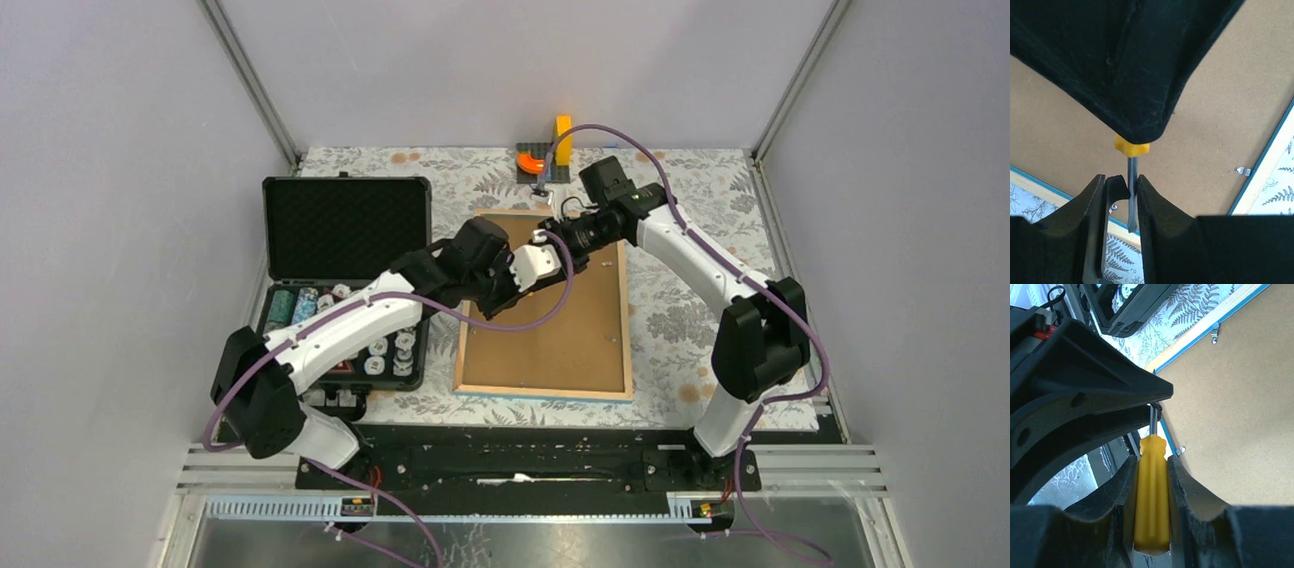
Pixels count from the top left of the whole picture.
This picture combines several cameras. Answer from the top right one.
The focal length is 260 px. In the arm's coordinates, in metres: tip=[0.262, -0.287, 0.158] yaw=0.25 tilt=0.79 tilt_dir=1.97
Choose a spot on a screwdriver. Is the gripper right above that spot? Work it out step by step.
Screwdriver: at (1131, 195)
Where the gripper would land: (1121, 176)
Error right in the picture ≈ 0.007 m
Error up in the picture ≈ -0.009 m
Picture right, in the arm's axes = (cos(yaw), sin(yaw)) = (cos(0.25), sin(0.25)) = (0.969, 0.247)
Picture up, in the arm's axes = (-sin(yaw), cos(yaw)) = (-0.247, 0.969)
Move = error right * picture right + error up * picture up = 0.007 * (0.969, 0.247) + (-0.009) * (-0.247, 0.969) = (0.009, -0.007) m
Target = tip + move = (0.262, -0.287) + (0.009, -0.007) = (0.271, -0.294) m
Length of the move = sqrt(0.009^2 + (-0.007)^2) = 0.011 m
Lined up (within 0.02 m)? 0.011 < 0.02, so yes
